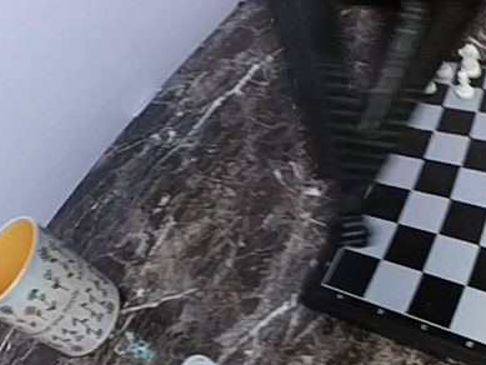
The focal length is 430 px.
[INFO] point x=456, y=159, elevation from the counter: 0.017 m.
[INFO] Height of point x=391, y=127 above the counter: 0.199 m.
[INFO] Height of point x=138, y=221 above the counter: 0.000 m.
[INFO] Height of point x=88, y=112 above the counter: 0.045 m.
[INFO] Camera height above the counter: 0.282 m.
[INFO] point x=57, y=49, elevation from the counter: 0.144 m.
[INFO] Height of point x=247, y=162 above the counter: 0.000 m.
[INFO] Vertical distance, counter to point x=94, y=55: 0.098 m.
